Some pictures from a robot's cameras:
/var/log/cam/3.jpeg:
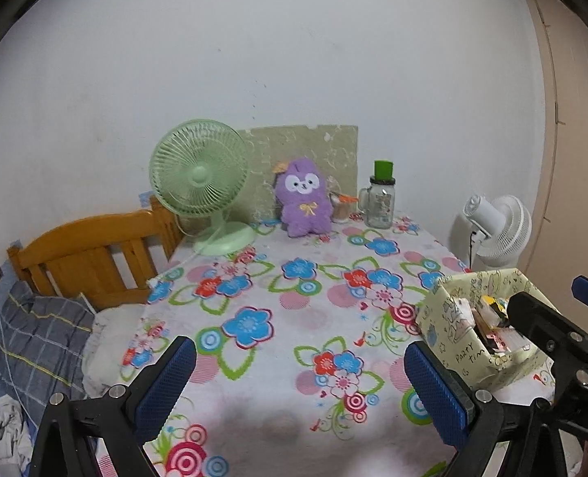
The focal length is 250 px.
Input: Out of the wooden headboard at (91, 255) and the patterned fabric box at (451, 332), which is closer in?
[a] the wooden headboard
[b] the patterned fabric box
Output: [b] the patterned fabric box
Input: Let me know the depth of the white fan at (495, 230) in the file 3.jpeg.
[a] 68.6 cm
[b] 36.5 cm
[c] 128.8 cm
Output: [a] 68.6 cm
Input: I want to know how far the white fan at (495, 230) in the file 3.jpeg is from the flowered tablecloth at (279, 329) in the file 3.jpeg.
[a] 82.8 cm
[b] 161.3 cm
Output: [a] 82.8 cm
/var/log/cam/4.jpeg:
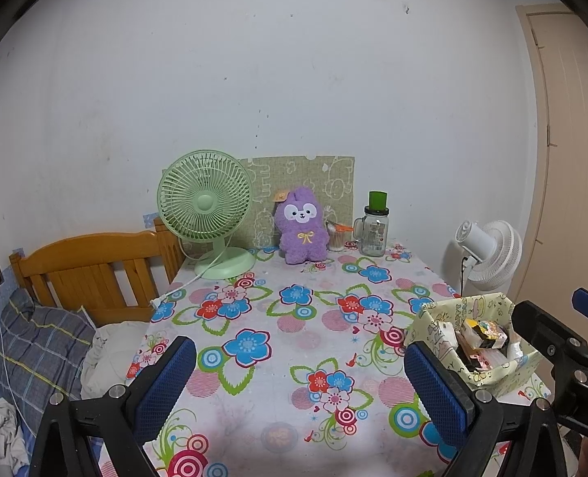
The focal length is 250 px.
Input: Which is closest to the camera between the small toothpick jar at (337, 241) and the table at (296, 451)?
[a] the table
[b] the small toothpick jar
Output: [a] the table
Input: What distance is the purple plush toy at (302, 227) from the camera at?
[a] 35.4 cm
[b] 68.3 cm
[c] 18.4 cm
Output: [b] 68.3 cm
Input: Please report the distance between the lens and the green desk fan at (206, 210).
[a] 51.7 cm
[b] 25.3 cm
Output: [a] 51.7 cm
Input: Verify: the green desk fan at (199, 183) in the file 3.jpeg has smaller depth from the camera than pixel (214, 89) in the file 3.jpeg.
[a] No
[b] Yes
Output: [b] Yes
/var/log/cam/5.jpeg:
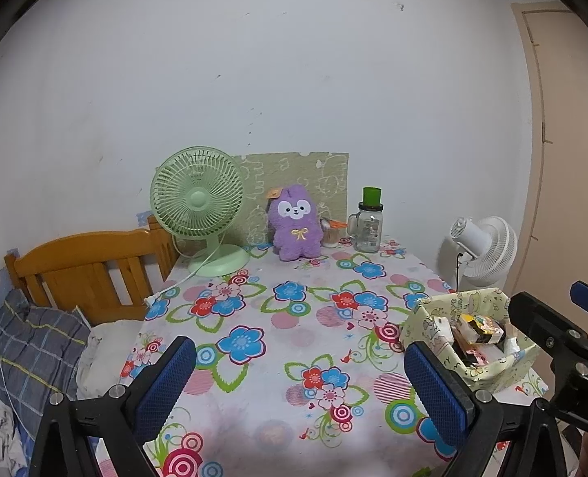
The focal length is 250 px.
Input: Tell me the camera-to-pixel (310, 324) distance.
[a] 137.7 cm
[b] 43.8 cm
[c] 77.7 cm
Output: [b] 43.8 cm
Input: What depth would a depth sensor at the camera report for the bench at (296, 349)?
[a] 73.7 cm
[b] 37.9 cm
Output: [b] 37.9 cm
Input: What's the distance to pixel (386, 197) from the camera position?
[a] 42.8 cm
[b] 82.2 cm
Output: [b] 82.2 cm
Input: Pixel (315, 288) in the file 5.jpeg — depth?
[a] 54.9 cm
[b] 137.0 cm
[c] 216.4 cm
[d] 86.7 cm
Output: [a] 54.9 cm
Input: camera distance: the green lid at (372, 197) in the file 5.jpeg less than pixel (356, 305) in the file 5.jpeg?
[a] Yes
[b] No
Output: [b] No
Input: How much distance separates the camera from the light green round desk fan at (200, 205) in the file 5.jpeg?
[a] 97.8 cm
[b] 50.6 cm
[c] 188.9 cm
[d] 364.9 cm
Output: [b] 50.6 cm
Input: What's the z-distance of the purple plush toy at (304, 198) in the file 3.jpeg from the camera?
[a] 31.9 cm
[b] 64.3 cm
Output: [b] 64.3 cm
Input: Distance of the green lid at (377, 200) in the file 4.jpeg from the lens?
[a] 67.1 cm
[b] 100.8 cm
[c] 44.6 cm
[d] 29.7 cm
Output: [a] 67.1 cm
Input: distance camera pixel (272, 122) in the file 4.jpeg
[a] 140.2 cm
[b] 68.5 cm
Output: [b] 68.5 cm
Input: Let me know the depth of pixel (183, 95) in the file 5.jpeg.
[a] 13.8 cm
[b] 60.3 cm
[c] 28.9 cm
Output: [b] 60.3 cm
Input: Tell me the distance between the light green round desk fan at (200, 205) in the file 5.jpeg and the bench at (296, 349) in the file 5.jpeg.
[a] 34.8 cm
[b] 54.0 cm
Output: [a] 34.8 cm
